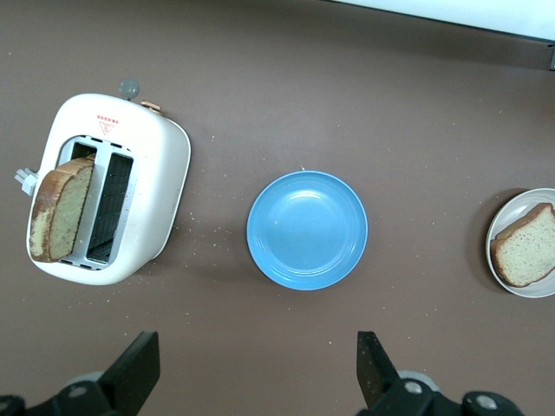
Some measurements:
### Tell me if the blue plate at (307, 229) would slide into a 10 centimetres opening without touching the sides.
No

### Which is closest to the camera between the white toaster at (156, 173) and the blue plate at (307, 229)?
The white toaster

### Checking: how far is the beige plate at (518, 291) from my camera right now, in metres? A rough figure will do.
0.60 metres

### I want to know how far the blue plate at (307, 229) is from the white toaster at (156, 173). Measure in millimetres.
268 millimetres

